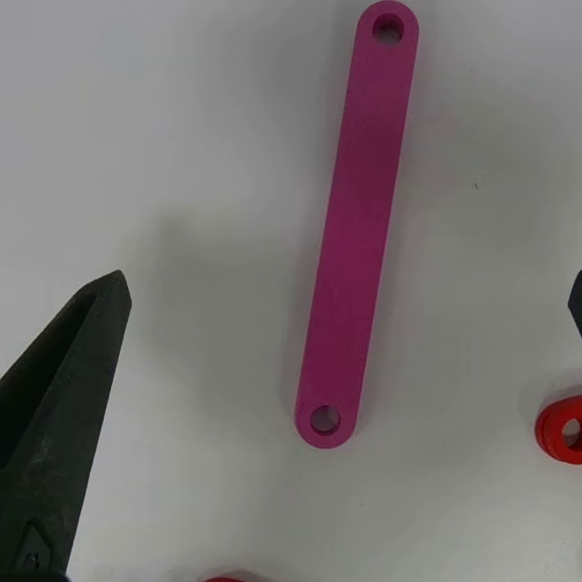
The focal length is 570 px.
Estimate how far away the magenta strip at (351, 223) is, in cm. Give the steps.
Physical size ≈ 1.8 cm
Opposite edges: (326, 219), (388, 229)
Size in the image = √((388 - 326)² + (229 - 219)²) = 63 px
Depth = focal length · physical size / size in the image = 570 · 1.8 / 63 = 16.3 cm
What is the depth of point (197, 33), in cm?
17.3
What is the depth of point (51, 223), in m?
0.17
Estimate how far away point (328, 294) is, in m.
0.16
